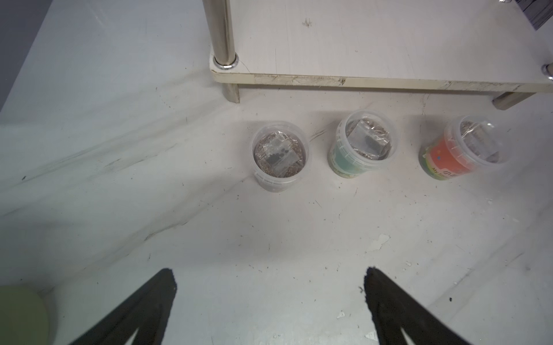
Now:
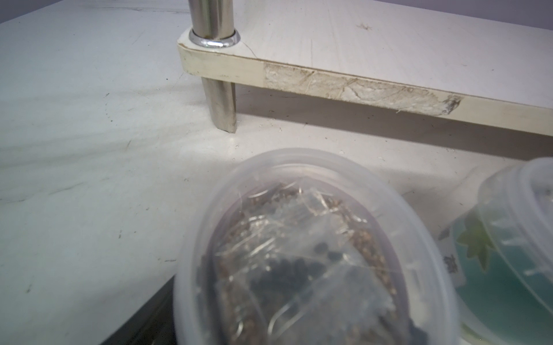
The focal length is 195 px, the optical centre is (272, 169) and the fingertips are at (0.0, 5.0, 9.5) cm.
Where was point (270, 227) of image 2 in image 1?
[268, 146]
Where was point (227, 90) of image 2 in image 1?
[234, 83]
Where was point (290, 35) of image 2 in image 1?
[263, 47]
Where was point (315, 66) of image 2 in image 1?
[278, 71]
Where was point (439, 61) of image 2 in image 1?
[343, 51]
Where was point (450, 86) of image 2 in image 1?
[342, 70]
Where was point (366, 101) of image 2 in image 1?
[304, 84]
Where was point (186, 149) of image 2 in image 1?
[217, 117]
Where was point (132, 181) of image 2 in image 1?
[198, 139]
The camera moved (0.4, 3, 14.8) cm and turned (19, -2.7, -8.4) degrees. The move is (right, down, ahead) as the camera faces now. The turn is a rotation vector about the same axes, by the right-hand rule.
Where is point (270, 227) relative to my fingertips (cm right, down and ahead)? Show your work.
Same point in image 1: (268, 146)
Lens distortion: small, but non-square pixels can throw off triangulation
Depth ≈ 6.1 cm
Right of the camera = (x - centre x) * depth / focal length = (270 - 272) * 6.1 / 195 = -0.1 cm
Down from the camera = (y - centre y) * depth / focal length = (227 - 169) * 6.1 / 195 = 1.8 cm
Offset = (right, down, depth) - fingertips = (-0.1, 1.8, 6.1) - (0.0, 5.0, 9.5) = (-0.1, -3.2, -3.4) cm
Between the fingers? no
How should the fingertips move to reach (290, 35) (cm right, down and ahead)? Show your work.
Same point in image 1: (263, 47)
Lens distortion: small
With the camera's turn undone = (263, 47) rotated by (-19, 2.7, 8.4) degrees = (284, 124)
Parallax in y = 124 - 35 = 89 px
Pixels from centre = 124 - 169 = -45 px
Depth = (focal length * move down - pixels from centre * move ahead) / parallax = (195 * 3 - (-45) * 14.8) / 89 = (585 - (-666)) / 89 = 1251 / 89 = 14.1 cm
Right of the camera ≈ 1.4 cm
Down from the camera ≈ -9.2 cm
Offset = (right, down, depth) - fingertips = (1.4, -9.2, 14.1) - (0.0, 5.0, 9.5) = (1.4, -14.2, 4.6) cm
Between the fingers? no
